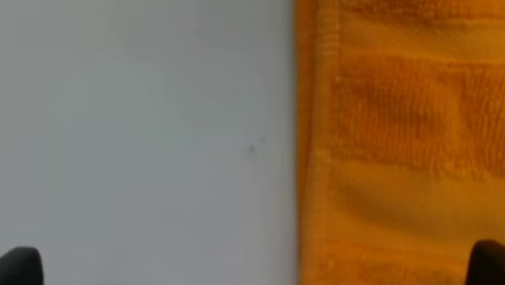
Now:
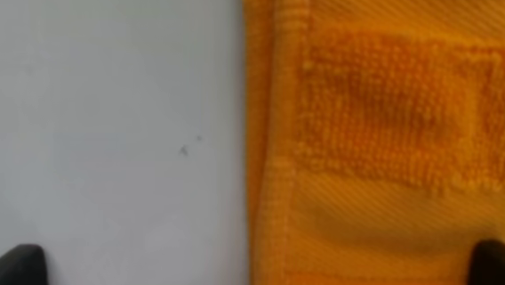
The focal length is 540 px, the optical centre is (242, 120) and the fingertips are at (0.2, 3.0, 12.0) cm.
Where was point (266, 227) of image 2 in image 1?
[310, 203]
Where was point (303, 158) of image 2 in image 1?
[336, 147]
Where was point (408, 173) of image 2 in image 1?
[411, 157]
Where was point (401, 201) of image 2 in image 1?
[408, 181]
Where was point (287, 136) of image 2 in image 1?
[325, 132]
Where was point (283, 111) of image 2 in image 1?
[321, 114]
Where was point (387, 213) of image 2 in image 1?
[398, 190]
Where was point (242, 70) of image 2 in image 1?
[292, 88]
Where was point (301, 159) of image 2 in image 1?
[335, 149]
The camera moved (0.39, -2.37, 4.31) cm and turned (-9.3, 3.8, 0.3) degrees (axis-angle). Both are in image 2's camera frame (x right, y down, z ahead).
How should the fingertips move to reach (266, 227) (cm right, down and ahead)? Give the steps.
Same point in image 1: (310, 203)
Lens distortion: small
Without the rotation = (310, 203) rotated by (9.3, -3.8, -0.3) degrees = (273, 114)
Parallax in y = 114 − 227 = -113 px
Pixels from centre = 114 − 120 = -6 px
Depth = (focal length × move down − pixels from centre × move ahead) ÷ parallax = (540 × (-2.37) − (-6) × 4.31) ÷ (-113) = (-1279.8 − (-25.86)) ÷ (-113) = -1253.94 ÷ (-113) = 11.1 cm
Right of the camera = (x − centre x) × depth ÷ focal length = (266 − 242) × 11.1 ÷ 540 = 0.5 cm
Down from the camera = (y − centre y) × depth ÷ focal length = (227 − 120) × 11.1 ÷ 540 = 2.2 cm
From the fingertips = (right, down, depth) − fingertips = (0.5, 2.2, 11.1) − (0.2, 3.0, 12.0) = (0.3, -0.8, -0.9) cm
Would the fingertips close on that exact spot? maybe
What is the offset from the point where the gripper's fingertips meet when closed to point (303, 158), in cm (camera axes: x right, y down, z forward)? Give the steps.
Same point in image 1: (336, 147)
Lens distortion: small
Without the rotation = (336, 147) rotated by (9.3, -3.8, -0.3) degrees = (300, 59)
Parallax in y = 59 − 158 = -99 px
Pixels from centre = 59 − 120 = -61 px
Depth = (focal length × move down − pixels from centre × move ahead) ÷ parallax = (540 × (-2.37) − (-61) × 4.31) ÷ (-99) = (-1279.8 − (-262.91)) ÷ (-99) = -1016.89 ÷ (-99) = 10.3 cm
Right of the camera = (x − centre x) × depth ÷ focal length = (303 − 242) × 10.3 ÷ 540 = 1.2 cm
Down from the camera = (y − centre y) × depth ÷ focal length = (158 − 120) × 10.3 ÷ 540 = 0.7 cm
From the fingertips = (right, down, depth) − fingertips = (1.2, 0.7, 10.3) − (0.2, 3.0, 12.0) = (1.0, -2.3, -1.7) cm
Would the fingertips close on that exact spot? no
